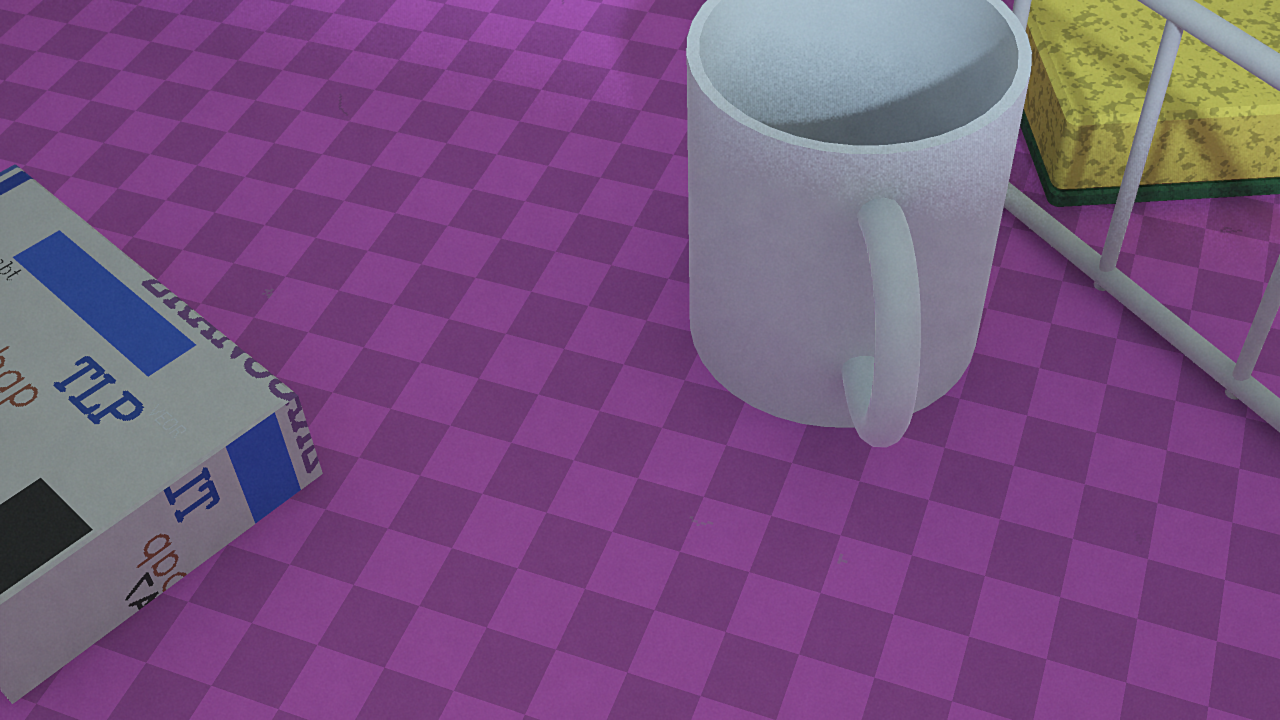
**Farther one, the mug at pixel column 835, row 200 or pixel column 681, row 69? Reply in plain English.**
Of the mug at pixel column 835, row 200 and pixel column 681, row 69, the camera is farther from pixel column 681, row 69.

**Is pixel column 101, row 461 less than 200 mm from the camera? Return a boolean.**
false

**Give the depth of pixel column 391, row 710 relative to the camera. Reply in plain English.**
Pixel column 391, row 710 sits 327 mm from the camera.

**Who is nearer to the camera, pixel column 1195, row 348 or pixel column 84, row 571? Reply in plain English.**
In the comparison between pixel column 1195, row 348 and pixel column 84, row 571, the closer to the camera is pixel column 84, row 571.

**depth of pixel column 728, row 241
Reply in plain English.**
Relative to the camera, pixel column 728, row 241 sits at a depth of 350 mm.

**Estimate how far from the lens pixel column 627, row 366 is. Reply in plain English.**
Pixel column 627, row 366 has a depth from the camera of 397 mm.

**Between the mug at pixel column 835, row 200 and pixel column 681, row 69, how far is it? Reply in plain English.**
The straight-line distance between pixel column 681, row 69 and the mug at pixel column 835, row 200 is 179 mm.

